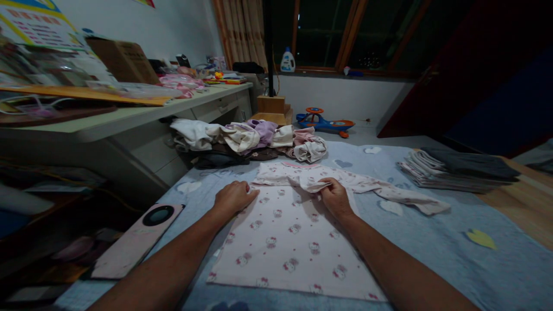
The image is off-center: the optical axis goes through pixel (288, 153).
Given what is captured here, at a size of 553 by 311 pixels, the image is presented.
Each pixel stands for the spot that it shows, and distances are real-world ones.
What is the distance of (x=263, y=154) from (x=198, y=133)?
0.763 feet

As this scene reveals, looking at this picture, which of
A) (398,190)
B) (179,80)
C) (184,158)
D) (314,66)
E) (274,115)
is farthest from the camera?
(314,66)

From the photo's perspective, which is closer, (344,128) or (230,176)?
(230,176)

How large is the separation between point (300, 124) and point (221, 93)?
1.412 meters

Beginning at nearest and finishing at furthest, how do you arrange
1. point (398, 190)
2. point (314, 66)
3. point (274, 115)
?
point (398, 190) < point (274, 115) < point (314, 66)

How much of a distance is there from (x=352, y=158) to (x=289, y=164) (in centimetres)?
29.3

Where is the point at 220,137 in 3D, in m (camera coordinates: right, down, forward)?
(-0.256, -0.079, 0.509)

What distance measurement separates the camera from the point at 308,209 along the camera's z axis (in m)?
0.368

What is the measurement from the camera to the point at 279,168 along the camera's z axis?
509 millimetres

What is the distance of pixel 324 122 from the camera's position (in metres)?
1.916

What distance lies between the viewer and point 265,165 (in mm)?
506

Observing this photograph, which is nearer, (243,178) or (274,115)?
(243,178)

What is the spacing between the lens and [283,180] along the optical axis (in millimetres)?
444

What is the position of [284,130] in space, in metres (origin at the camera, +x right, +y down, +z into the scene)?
(-0.015, -0.125, 0.542)

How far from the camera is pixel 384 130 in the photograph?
1.910 m

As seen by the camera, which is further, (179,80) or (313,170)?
(179,80)

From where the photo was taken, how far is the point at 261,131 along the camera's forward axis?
1.643 ft

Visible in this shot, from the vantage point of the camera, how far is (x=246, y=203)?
0.348m

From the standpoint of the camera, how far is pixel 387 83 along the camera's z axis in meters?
1.716

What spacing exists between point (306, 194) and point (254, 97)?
126.2cm

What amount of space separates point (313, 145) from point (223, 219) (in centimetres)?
42.2

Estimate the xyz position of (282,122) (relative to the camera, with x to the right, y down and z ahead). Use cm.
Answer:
(-3.1, -25.0, 81.7)

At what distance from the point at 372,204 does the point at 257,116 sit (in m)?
0.859
